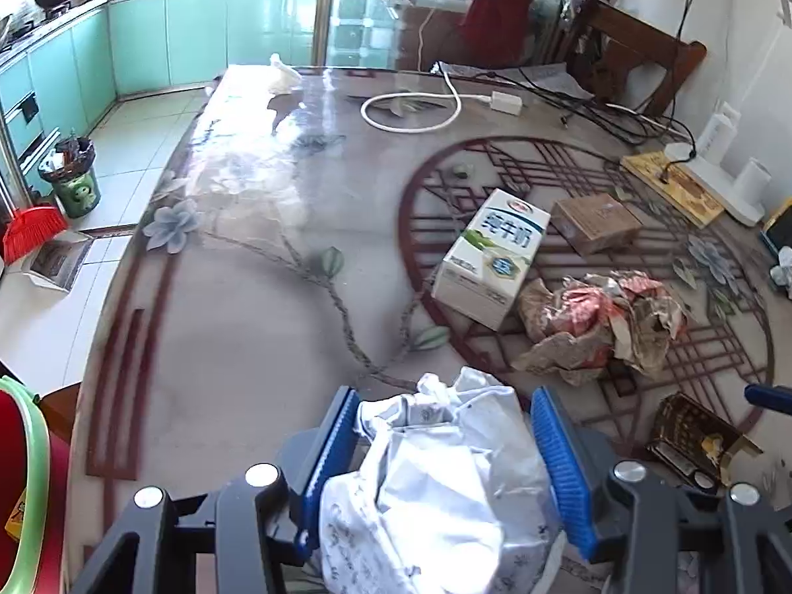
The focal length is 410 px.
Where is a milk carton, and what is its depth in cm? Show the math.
Position in the image: (493, 257)
Endpoints: (455, 239), (527, 275)
Span in the image = √((527 − 455)² + (275 − 239)²) = 80 px
True span ≈ 5.4 cm
Depth = focal length × true span / span in the image = 410 × 5.4 / 80 = 27.7 cm
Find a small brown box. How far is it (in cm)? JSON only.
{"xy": [596, 220], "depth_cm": 36.9}
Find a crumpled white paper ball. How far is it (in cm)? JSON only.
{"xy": [438, 510], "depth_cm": 7.7}
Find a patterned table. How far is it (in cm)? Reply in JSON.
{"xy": [220, 307], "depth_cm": 24.8}
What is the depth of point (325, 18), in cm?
87.2
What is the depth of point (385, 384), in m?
0.24
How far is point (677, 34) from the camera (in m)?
0.63
